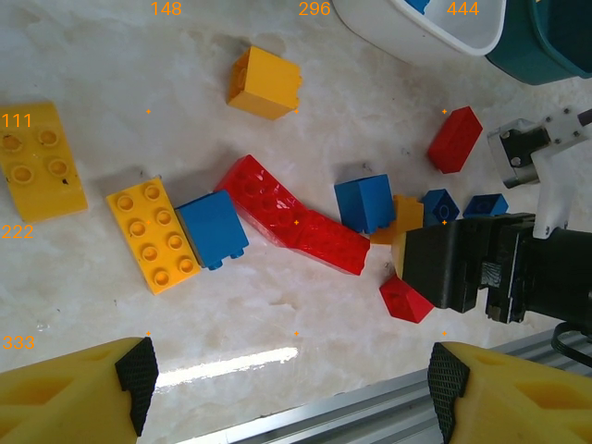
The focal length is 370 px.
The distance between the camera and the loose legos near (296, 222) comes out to 262 millimetres.
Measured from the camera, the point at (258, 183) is 247 millimetres away.
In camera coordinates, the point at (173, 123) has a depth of 239 millimetres.
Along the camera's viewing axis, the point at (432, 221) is 339 millimetres out.
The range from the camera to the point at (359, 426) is 321 millimetres.
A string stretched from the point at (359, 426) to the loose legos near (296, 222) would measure 199 millimetres.
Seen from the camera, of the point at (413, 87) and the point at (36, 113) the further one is the point at (413, 87).
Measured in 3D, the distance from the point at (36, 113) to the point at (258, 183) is 130 millimetres.
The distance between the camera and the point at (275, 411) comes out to 276 millimetres.
